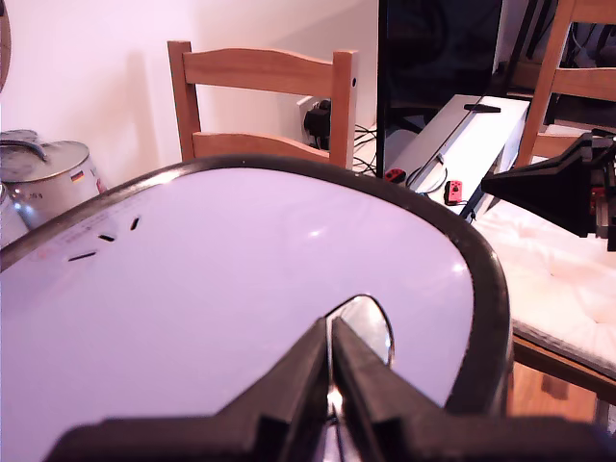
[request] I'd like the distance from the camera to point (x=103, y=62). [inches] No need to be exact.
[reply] 25 in
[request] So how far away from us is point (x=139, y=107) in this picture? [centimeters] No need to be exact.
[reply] 71 cm
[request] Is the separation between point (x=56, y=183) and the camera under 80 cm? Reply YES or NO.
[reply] YES
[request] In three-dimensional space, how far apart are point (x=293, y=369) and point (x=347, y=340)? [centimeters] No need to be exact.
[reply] 2 cm
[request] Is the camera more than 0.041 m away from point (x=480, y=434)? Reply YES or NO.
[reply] YES
